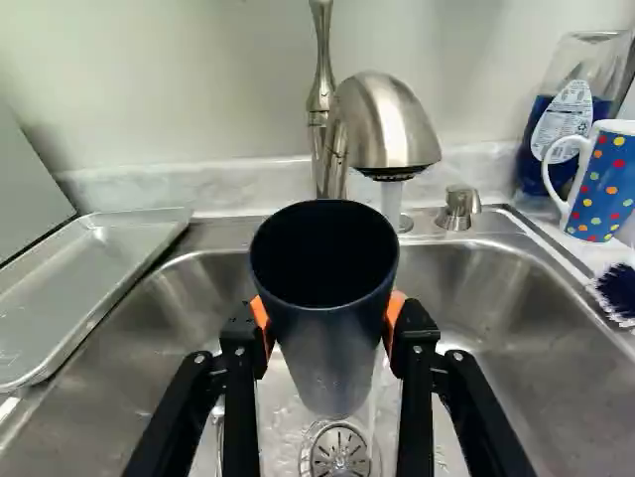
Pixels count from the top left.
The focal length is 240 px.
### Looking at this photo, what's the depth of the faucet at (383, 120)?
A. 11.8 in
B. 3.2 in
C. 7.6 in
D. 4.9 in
D.

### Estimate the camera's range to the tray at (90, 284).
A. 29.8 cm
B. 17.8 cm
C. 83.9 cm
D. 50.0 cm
A.

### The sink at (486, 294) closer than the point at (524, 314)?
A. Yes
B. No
B.

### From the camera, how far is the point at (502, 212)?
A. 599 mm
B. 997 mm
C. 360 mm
C.

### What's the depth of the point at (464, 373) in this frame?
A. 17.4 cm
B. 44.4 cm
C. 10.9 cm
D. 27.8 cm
C.

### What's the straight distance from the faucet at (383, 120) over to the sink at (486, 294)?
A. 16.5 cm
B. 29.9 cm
B.

